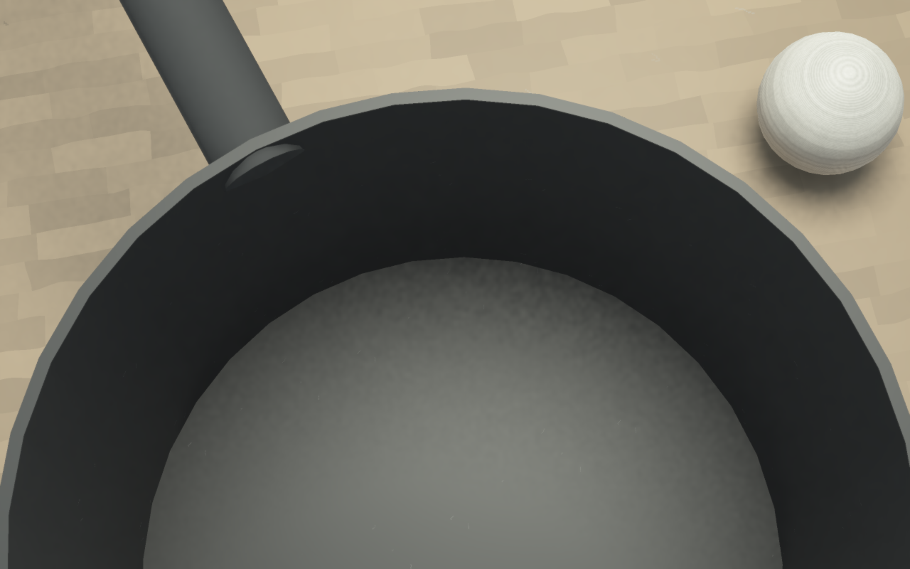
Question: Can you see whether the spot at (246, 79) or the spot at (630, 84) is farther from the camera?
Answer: spot at (630, 84)

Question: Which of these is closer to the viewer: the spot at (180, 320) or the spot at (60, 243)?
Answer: spot at (180, 320)

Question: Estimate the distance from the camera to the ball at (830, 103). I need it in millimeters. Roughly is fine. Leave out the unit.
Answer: 387

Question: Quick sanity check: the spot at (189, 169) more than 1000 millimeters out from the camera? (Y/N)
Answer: N

